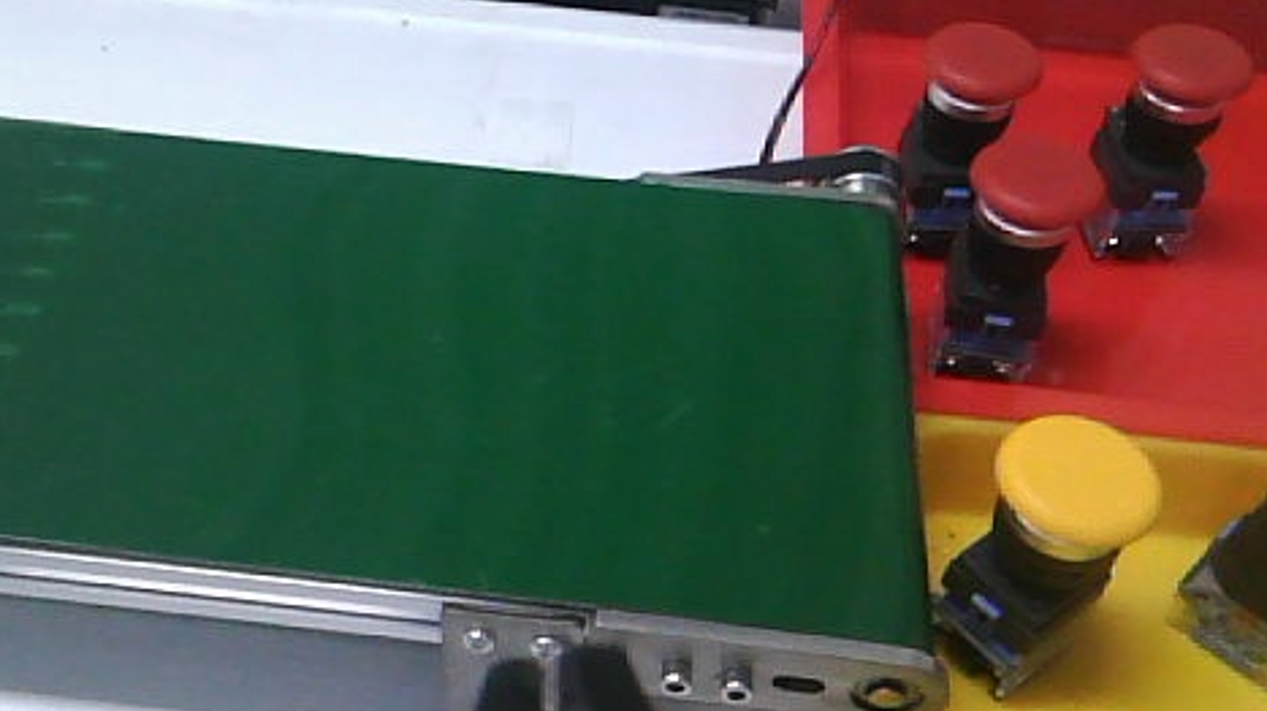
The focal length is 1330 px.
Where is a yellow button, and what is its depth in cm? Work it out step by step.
Pixel: (1086, 492)
Opposite edges: (1035, 419), (1121, 547)
Size in pixels = sqrt((1121 - 1035)^2 + (547 - 419)^2) = 154 px
True size ≈ 3.6 cm
Distance from the camera = focal length * true size / size in pixels = 1330 * 3.6 / 154 = 31.1 cm
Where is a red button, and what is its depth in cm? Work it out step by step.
Pixel: (983, 61)
Opposite edges: (926, 63), (1040, 63)
Size in pixels = 1040 - 926 = 114 px
True size ≈ 3.5 cm
Distance from the camera = focal length * true size / size in pixels = 1330 * 3.5 / 114 = 40.8 cm
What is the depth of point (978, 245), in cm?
40.2
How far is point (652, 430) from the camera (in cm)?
33.2
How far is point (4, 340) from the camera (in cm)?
34.6
